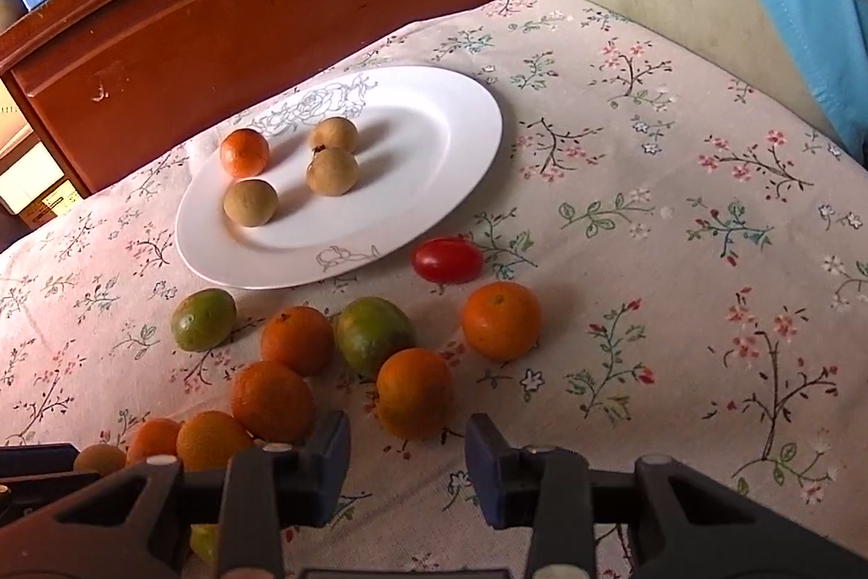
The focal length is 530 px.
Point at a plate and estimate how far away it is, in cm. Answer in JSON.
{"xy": [428, 122], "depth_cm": 31.3}
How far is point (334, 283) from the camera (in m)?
0.254
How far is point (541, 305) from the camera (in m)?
0.211
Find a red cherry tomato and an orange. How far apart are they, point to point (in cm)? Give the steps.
Red cherry tomato: at (440, 259), depth ≈ 22.6 cm
Orange: at (500, 313), depth ≈ 18.8 cm
Difference across the image ≈ 2.9 cm
Depth difference = 22.6 − 18.8 = 3.8 cm
Distance = √(difference across the image² + depth difference²) = √(2.9² + 3.8²) = 4.8 cm
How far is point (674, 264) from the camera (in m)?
0.200
